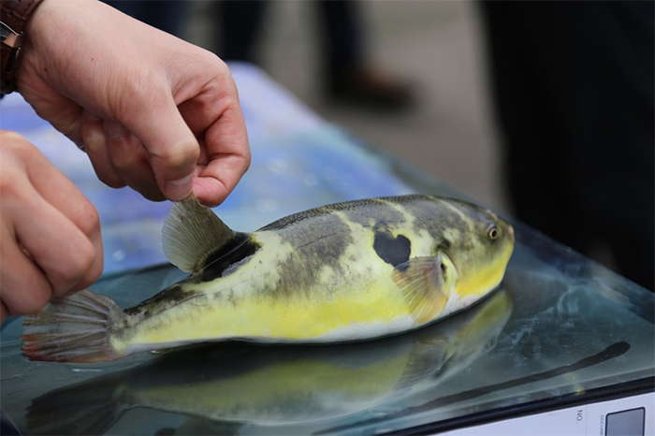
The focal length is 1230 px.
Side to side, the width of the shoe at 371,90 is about 11 cm.
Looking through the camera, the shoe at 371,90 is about 359 cm away.
